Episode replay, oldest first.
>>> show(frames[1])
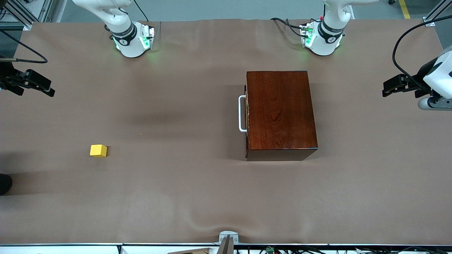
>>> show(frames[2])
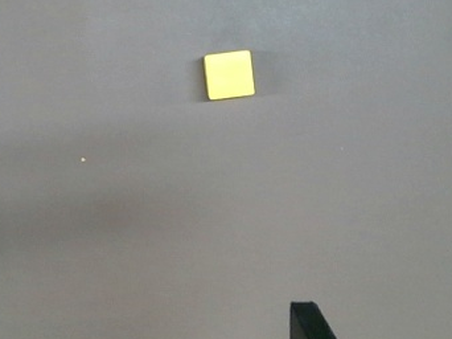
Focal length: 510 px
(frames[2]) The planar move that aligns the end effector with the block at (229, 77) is 0.076m to the right and 0.067m up.
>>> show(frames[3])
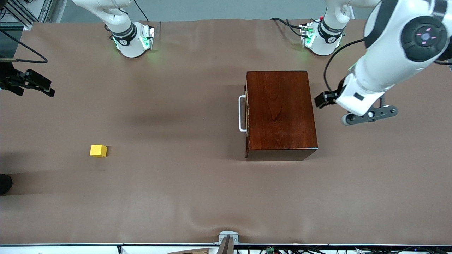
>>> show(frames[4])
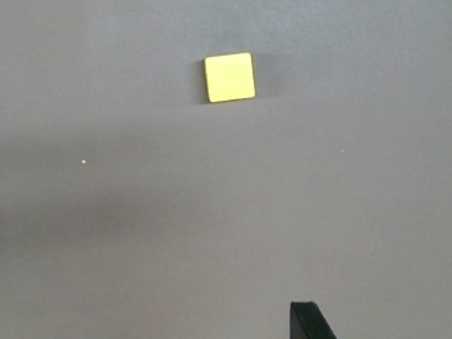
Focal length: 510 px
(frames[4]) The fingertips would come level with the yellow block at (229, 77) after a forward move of 0.416m.
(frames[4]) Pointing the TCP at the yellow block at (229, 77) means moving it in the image up.
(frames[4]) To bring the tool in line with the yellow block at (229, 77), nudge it right.
